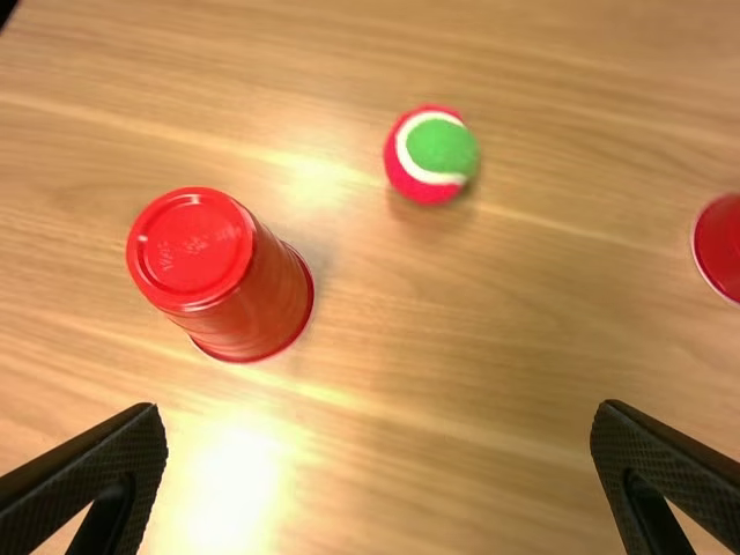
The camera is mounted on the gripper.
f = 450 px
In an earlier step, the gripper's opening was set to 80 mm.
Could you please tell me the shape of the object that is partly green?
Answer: It is round, like a sphere.
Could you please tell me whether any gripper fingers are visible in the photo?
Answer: Yes, two dark gripper fingers are visible at the bottom corners.
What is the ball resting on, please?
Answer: The wooden surface
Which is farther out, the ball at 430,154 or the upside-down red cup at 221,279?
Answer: ball
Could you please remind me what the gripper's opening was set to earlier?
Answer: 80 mm
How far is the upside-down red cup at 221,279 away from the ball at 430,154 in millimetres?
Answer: 158
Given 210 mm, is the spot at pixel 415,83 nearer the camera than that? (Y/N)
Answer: N
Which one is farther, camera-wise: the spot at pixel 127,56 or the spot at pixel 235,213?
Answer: spot at pixel 127,56
